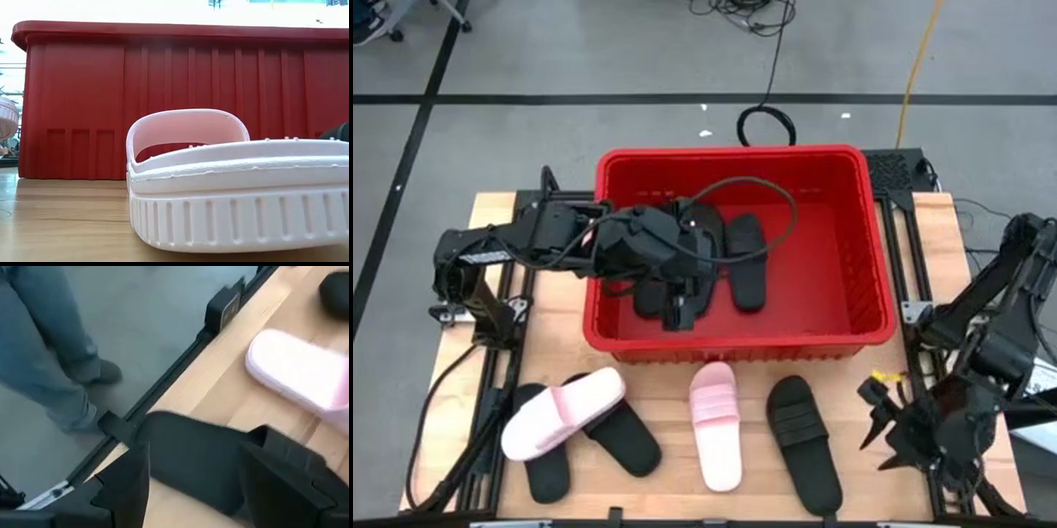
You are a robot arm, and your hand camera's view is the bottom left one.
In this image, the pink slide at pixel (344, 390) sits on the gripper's right.
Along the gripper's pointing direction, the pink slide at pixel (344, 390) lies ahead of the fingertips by 8.8 inches.
